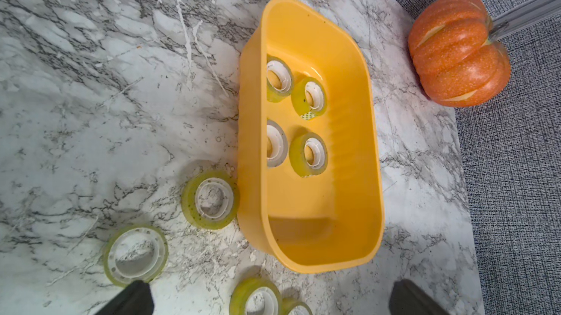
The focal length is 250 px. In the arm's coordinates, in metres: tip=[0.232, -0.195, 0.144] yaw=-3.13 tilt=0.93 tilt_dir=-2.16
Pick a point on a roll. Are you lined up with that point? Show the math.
Roll: pixel (210, 195)
Spot straight below the gripper: (171, 257)
Error right in the image ~ 0.033 m
Error up in the image ~ 0.044 m
Image right, in the arm's axes = (cos(yaw), sin(yaw)) = (cos(-3.13), sin(-3.13)) = (-1.000, -0.012)
Image up, in the arm's axes = (-sin(yaw), cos(yaw)) = (0.012, -1.000)
Move = error right * image right + error up * image up = 0.033 * (-1.000, -0.012) + 0.044 * (0.012, -1.000) = (-0.032, -0.044) m
New position = tip + move = (0.232, -0.195) + (-0.032, -0.044) = (0.200, -0.239) m
Length of the move = sqrt((-0.032)**2 + (-0.044)**2) = 0.054 m
Lined up (within 0.02 m)? 0.054 >= 0.02, so no
